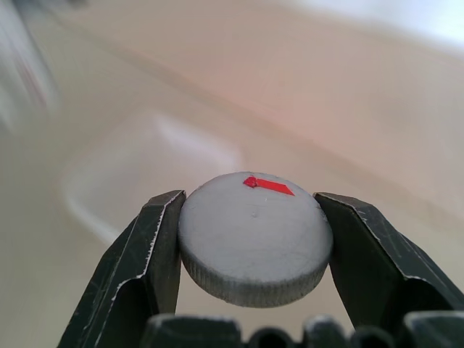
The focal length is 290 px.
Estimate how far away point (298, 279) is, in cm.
7.1
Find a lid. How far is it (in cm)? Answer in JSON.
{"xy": [254, 239], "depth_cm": 8.0}
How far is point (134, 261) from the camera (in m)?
0.062
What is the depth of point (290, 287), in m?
0.071
